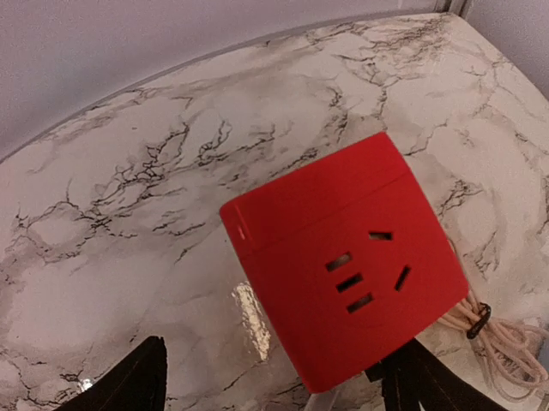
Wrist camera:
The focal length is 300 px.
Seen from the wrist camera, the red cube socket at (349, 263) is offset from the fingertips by 2.1cm to the right.
